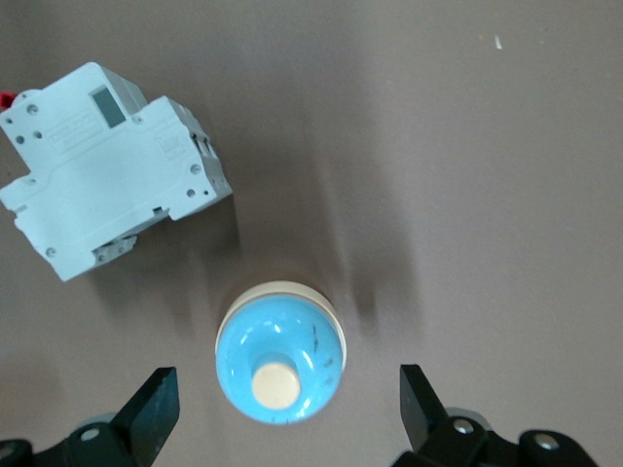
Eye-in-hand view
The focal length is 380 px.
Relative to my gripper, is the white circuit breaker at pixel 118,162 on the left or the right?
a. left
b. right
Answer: a
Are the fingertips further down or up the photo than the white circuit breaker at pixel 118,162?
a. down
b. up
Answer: a
